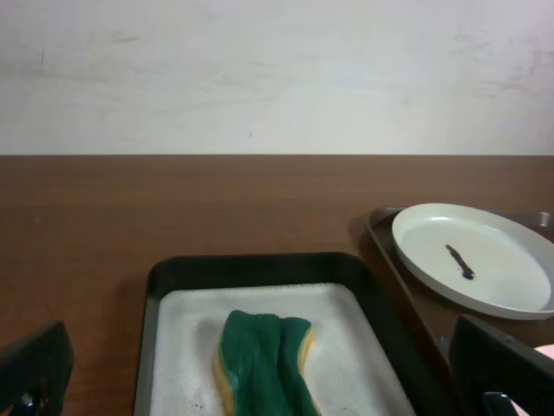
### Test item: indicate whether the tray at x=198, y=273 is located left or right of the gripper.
To bring the tool in line with the tray at x=198, y=273, nudge it left.

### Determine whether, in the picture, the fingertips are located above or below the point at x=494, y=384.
The fingertips appear above the point at x=494, y=384 in the picture.

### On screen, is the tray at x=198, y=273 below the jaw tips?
No.

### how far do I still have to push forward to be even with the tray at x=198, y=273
The axial distance from the jaws to the tray at x=198, y=273 is 20.7 centimeters.

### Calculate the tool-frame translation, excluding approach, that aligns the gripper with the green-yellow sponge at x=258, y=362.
The in-plane displacement from the gripper axis to the green-yellow sponge at x=258, y=362 amounts to 0.4 centimeters to the left and 13.7 centimeters down.

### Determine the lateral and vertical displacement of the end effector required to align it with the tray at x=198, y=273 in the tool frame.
Aligning the claw with the tray at x=198, y=273 in the gripper's frame takes 5.8 centimeters to the left and 13.2 centimeters down.

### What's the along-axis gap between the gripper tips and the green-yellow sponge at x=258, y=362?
The along-axis distance from the fingertips to the green-yellow sponge at x=258, y=362 works out to 11.4 centimeters.

